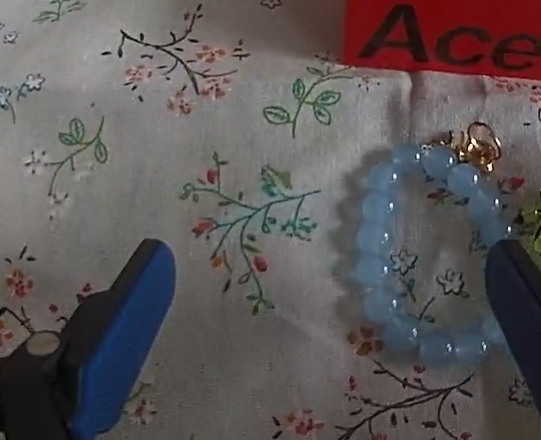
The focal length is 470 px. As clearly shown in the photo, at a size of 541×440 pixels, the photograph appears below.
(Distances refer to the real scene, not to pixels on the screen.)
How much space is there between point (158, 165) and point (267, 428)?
9.3cm

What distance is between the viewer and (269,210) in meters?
0.155

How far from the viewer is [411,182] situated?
0.156 m

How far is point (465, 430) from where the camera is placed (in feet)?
0.406

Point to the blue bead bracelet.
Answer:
(424, 254)

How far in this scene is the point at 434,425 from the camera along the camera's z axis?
126 millimetres

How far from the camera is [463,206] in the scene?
0.495 ft

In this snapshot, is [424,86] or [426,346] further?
[424,86]

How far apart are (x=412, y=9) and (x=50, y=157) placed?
5.52 inches

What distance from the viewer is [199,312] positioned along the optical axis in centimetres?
14.4

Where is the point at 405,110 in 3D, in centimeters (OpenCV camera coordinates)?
(5.0, -3.9, 16.5)

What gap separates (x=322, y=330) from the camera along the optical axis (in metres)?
0.141

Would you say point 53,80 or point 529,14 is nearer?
point 529,14

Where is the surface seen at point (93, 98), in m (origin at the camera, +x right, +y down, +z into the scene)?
(-0.068, -0.043, 0.167)

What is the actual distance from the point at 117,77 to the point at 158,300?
100 millimetres

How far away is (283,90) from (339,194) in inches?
1.77

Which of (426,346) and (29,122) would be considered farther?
(29,122)

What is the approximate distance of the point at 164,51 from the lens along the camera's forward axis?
0.574 ft
